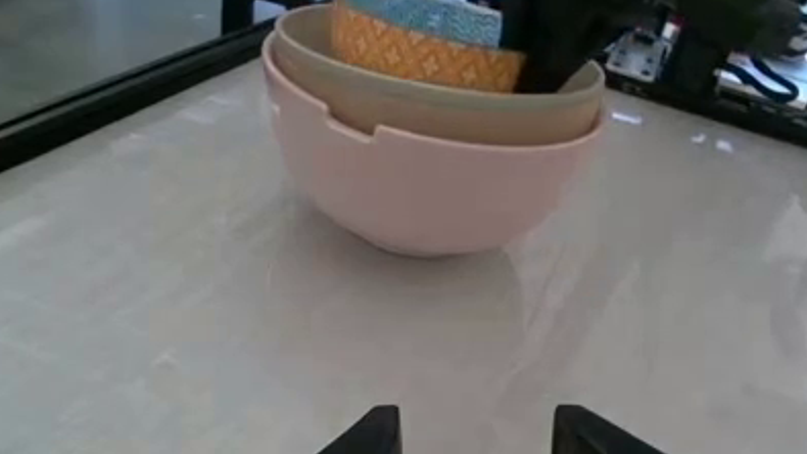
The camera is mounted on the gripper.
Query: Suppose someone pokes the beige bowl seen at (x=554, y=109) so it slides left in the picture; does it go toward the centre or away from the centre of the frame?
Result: toward the centre
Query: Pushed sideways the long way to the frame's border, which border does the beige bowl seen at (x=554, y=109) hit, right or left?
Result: left
